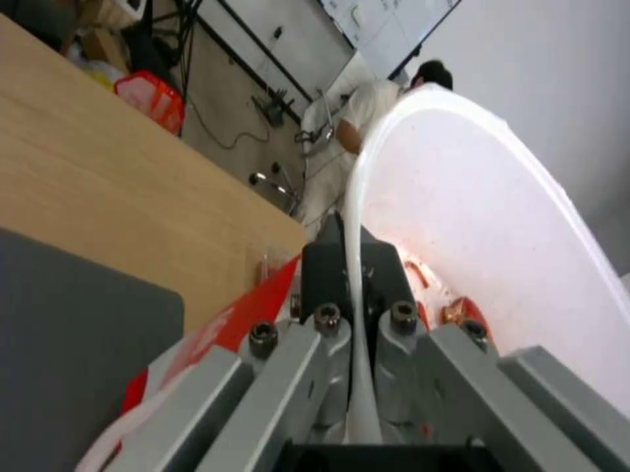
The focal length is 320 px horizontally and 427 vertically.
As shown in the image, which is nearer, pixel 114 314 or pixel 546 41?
pixel 114 314

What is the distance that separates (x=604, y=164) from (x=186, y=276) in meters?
4.693

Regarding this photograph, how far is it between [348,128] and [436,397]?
6.039ft

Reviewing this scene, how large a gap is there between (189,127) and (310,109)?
788 millimetres

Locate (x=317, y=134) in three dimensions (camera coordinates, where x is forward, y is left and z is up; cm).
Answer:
(208.2, -1.7, 50.3)

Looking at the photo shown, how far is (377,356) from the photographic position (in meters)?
0.097

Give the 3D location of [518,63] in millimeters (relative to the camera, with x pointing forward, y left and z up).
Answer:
(2990, -1923, 1237)

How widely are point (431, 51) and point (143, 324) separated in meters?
3.092

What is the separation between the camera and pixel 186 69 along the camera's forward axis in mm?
1984

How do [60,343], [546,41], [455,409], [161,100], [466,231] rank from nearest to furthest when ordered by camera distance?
[455,409], [466,231], [60,343], [161,100], [546,41]

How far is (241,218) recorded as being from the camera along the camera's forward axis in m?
0.701

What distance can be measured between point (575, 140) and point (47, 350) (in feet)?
14.794

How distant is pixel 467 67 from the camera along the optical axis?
2984mm

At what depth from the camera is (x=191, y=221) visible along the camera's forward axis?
0.582 meters

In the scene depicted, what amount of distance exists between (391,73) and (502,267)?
317.8cm

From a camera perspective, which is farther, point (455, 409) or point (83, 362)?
point (83, 362)

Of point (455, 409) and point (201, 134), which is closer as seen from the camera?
point (455, 409)

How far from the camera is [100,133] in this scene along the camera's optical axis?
50.6 cm

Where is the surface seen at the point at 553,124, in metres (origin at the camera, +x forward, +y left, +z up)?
(3.364, -2.543, 0.905)

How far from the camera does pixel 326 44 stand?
293.8 centimetres

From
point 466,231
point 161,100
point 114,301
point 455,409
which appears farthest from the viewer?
point 161,100

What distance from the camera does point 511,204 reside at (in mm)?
201

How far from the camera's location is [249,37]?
8.977 ft
